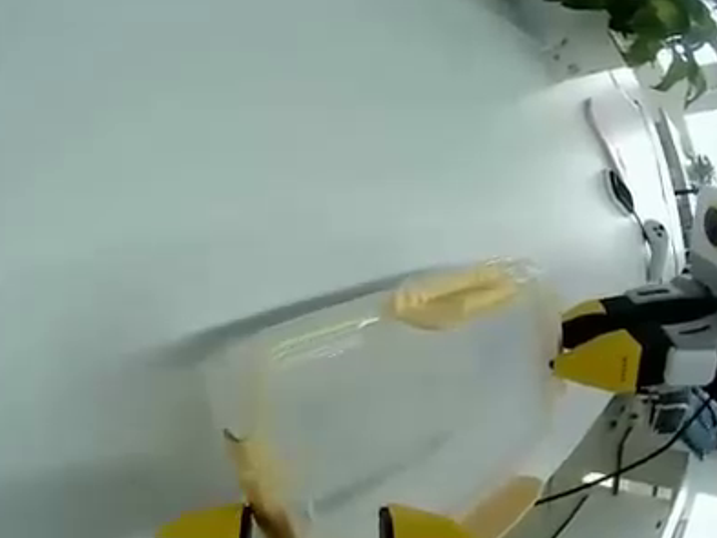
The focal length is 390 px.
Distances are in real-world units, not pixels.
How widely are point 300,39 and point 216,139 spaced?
0.317 feet

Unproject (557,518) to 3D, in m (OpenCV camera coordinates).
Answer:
(1.306, 1.483, 1.806)

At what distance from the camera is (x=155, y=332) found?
0.147 m

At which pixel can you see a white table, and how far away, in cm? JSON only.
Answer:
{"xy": [108, 150], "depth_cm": 14.4}

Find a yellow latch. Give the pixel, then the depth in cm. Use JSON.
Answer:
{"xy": [269, 507], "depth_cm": 9.0}

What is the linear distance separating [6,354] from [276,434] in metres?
0.130

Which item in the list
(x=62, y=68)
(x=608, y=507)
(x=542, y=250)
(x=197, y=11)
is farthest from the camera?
(x=608, y=507)

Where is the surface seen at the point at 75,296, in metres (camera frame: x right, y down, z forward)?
(-0.117, 0.007, 0.129)

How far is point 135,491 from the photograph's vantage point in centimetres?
12.8

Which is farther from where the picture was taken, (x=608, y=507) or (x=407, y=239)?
(x=608, y=507)

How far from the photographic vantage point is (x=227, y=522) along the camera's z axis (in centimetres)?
8.2

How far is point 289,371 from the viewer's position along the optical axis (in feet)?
0.563

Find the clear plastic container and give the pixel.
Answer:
[384,405]

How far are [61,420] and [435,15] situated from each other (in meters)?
0.406

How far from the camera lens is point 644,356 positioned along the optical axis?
149 mm

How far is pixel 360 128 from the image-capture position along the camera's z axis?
0.226 meters

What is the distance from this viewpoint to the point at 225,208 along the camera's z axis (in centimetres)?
17.3

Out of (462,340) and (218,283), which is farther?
(462,340)

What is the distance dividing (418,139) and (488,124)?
100mm

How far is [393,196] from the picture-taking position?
0.762 feet
